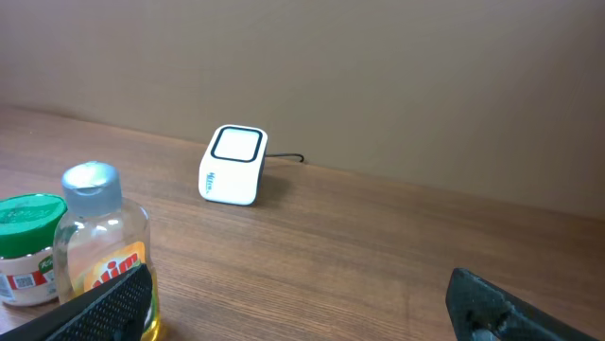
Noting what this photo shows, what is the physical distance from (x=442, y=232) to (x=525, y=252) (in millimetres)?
117

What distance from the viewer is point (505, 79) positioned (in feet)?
1.66

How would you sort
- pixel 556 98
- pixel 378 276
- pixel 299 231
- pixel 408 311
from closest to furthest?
pixel 408 311 < pixel 378 276 < pixel 299 231 < pixel 556 98

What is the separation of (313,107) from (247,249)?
12.54 inches

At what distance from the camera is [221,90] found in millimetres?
621

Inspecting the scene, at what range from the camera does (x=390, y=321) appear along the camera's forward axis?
0.31 metres

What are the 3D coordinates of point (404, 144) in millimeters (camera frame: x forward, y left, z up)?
(589, -201, 48)

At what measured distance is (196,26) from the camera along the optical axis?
57.8cm

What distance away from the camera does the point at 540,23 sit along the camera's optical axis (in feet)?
1.53

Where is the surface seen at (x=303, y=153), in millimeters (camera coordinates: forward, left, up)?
(640, -9, 32)

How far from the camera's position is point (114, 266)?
0.20 m

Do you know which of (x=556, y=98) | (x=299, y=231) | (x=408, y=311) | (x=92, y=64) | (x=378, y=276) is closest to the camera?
(x=408, y=311)

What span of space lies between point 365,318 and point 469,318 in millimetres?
255

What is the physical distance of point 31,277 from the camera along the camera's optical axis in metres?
0.26

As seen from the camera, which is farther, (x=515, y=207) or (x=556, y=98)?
(x=515, y=207)

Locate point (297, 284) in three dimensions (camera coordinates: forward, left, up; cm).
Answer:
(34.3, 0.2, -12.9)

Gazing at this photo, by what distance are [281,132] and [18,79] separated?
2.106 ft

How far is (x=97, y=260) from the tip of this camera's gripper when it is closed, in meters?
0.17

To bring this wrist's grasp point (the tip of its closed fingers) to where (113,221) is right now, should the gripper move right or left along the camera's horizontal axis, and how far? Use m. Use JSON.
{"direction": "left", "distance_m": 0.122}

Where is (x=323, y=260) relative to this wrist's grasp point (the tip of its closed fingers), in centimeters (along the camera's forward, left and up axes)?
(28.9, -3.1, -7.8)

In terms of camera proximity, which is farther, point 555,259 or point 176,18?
point 176,18

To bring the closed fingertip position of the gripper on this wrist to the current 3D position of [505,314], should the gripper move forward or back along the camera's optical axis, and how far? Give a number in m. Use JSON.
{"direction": "back", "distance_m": 0.026}

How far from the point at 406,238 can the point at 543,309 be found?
0.17 meters

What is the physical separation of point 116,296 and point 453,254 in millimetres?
444

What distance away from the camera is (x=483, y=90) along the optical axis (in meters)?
0.52

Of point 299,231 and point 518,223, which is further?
point 518,223

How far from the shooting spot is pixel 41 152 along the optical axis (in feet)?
1.81
